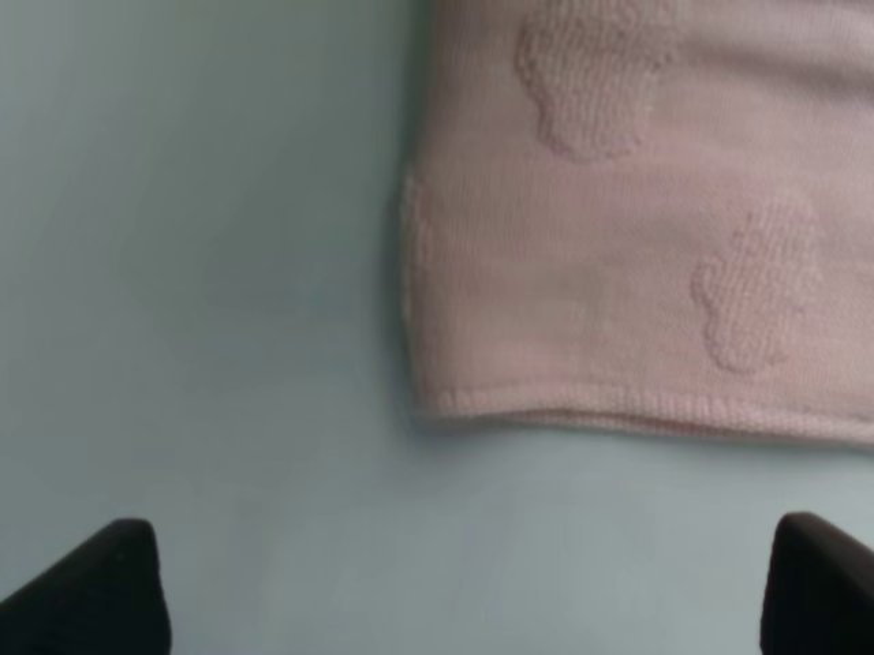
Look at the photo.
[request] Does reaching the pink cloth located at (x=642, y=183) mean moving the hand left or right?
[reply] Right.
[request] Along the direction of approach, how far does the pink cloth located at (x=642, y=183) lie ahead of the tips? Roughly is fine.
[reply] 7 cm.
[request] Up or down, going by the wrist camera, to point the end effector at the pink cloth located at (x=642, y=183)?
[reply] Up.
